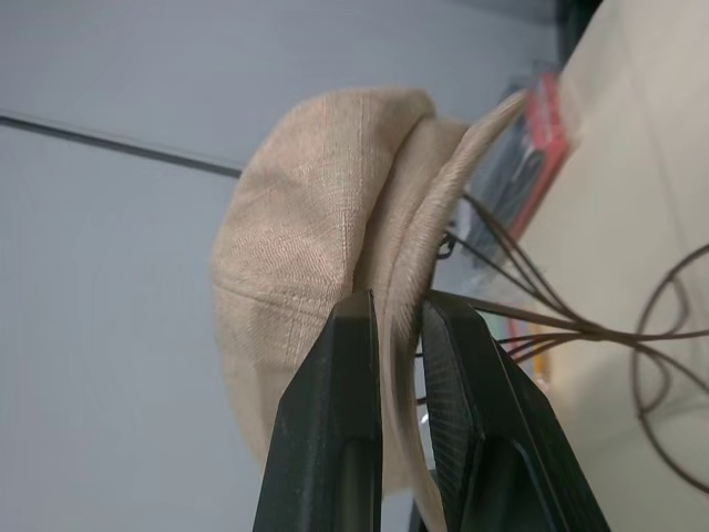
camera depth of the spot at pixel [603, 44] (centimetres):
54
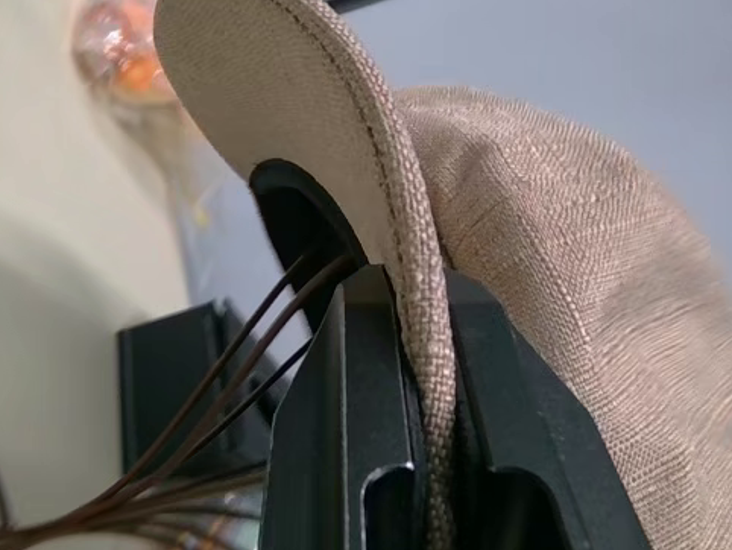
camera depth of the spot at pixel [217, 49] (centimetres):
12
